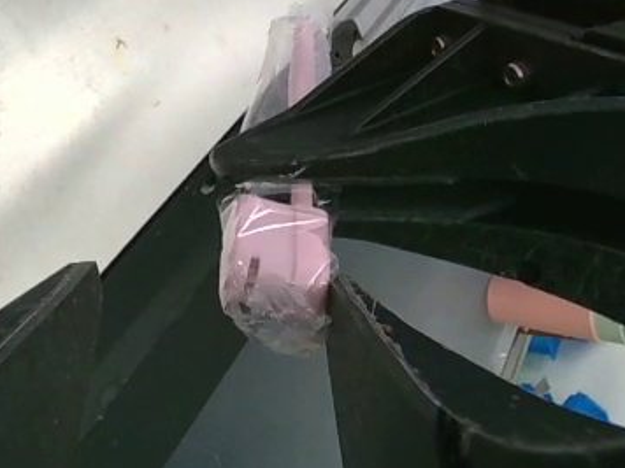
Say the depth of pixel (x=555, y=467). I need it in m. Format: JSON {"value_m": 0.046}
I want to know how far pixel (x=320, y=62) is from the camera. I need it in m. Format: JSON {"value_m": 0.244}
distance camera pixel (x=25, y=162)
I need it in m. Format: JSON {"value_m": 0.395}
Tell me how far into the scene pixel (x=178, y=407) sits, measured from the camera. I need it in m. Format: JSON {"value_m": 0.489}
